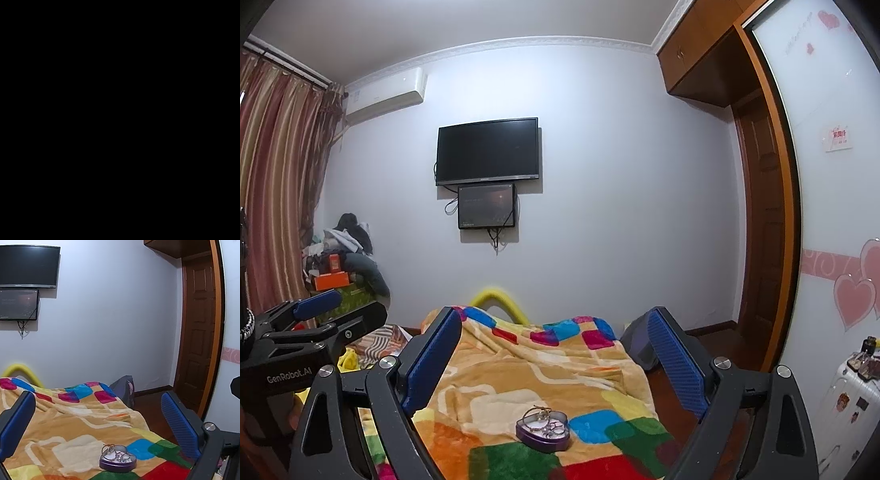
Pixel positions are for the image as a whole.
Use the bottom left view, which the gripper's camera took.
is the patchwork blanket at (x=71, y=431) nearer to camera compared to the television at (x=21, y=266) yes
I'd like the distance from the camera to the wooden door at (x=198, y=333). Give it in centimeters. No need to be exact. 193 centimeters
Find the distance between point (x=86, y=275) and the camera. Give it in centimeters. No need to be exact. 147 centimeters
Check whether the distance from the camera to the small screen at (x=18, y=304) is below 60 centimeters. no
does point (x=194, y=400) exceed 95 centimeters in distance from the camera yes
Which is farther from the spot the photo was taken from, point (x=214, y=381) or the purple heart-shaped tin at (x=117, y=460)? point (x=214, y=381)
